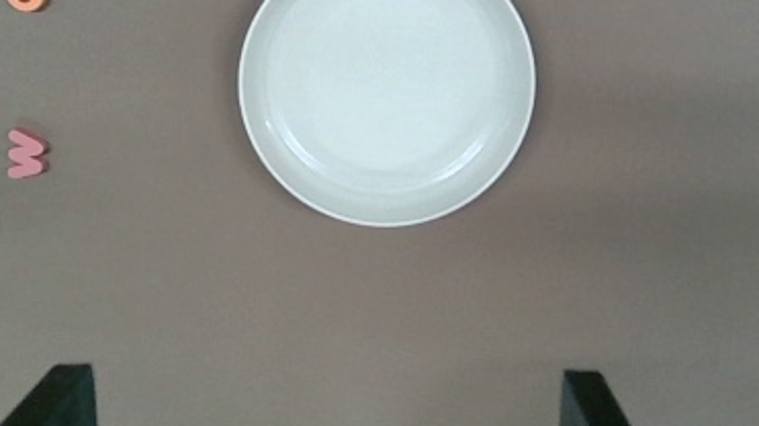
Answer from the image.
the beige plate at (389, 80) from gripper fingertips (cm): 39.4
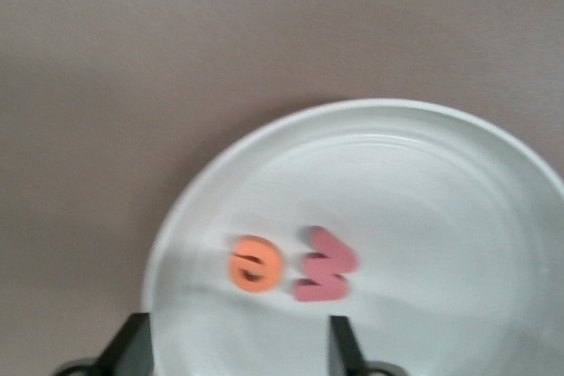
the beige plate at (532, 245) from gripper fingertips (cm): 13.5
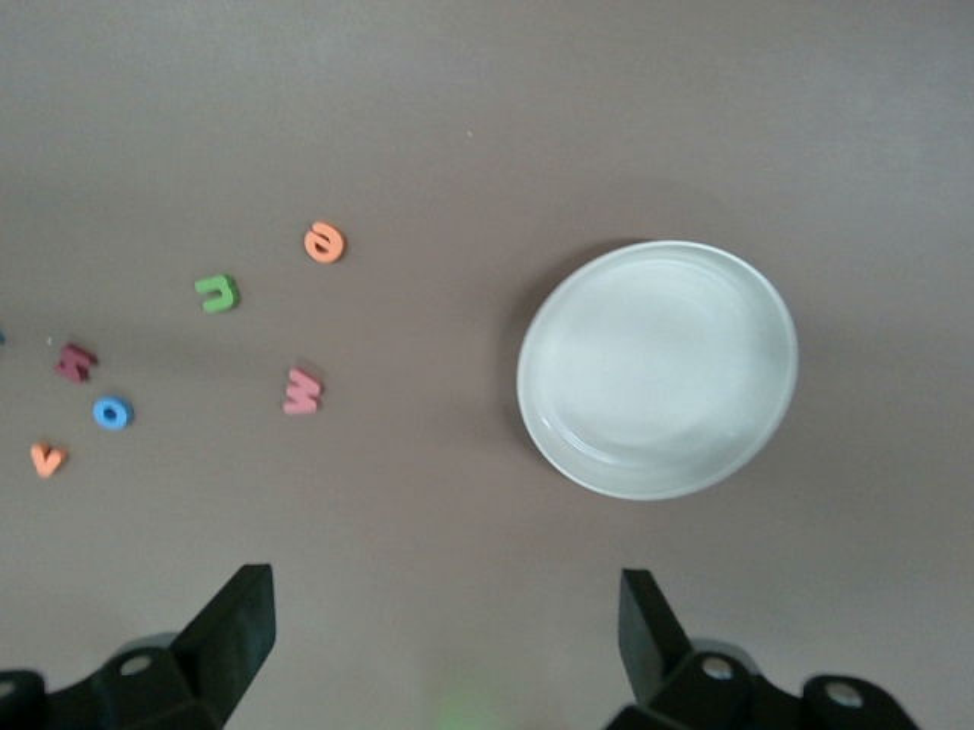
the beige plate at (658, 371) from gripper fingertips (cm): 31.3
